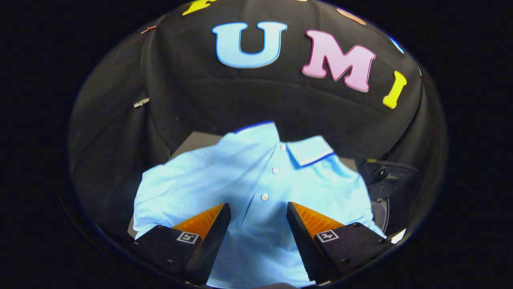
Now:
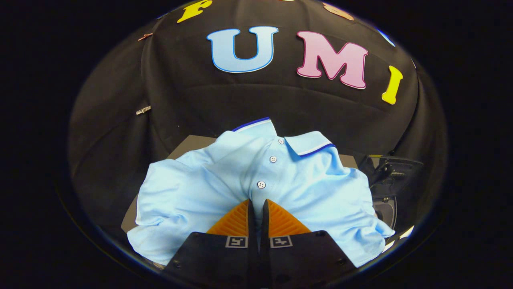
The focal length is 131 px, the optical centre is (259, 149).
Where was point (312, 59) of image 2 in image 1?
[318, 58]
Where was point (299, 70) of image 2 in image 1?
[304, 68]
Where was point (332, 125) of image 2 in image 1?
[332, 125]
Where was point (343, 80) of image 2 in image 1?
[347, 82]
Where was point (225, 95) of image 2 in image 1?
[227, 89]
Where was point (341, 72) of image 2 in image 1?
[346, 74]
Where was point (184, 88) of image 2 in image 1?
[185, 81]
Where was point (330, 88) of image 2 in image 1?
[333, 88]
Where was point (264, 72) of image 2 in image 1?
[269, 68]
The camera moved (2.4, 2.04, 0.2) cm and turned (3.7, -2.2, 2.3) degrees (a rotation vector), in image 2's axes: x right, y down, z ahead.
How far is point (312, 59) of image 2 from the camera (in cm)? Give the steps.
In image 1: (318, 58)
Lens distortion: too large to triangulate
Depth by eye ≈ 42.0 cm
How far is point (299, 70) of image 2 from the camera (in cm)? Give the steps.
In image 1: (304, 68)
Lens distortion: too large to triangulate
Depth by eye ≈ 47.6 cm
